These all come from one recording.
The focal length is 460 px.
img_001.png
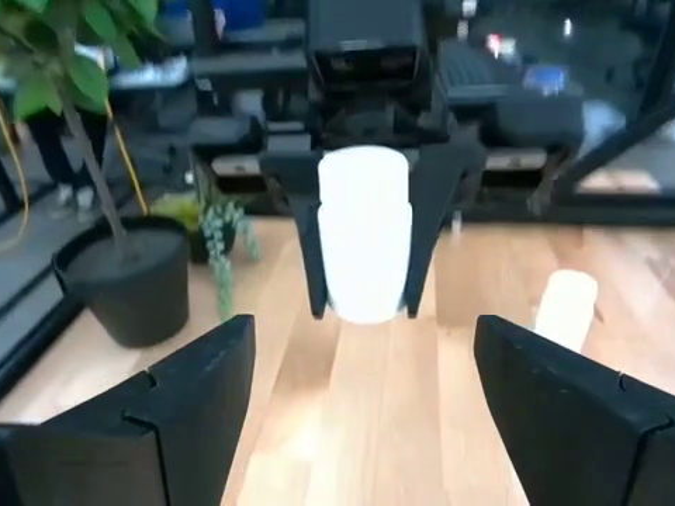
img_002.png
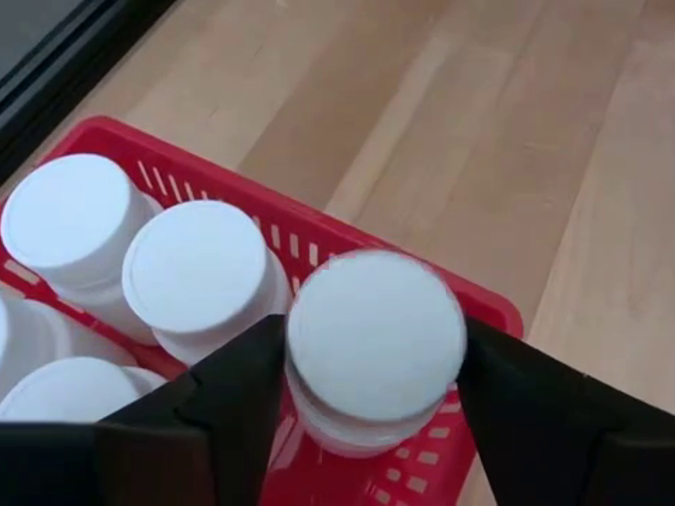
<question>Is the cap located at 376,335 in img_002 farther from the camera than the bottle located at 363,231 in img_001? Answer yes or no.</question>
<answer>No</answer>
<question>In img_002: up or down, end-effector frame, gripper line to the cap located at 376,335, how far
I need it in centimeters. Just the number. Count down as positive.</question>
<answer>-1.2</answer>
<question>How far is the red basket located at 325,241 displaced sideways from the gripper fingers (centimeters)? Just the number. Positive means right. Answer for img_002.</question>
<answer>-0.7</answer>
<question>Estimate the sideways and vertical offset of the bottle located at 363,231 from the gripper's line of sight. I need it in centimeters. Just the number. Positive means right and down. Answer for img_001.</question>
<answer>[+0.8, -0.5]</answer>
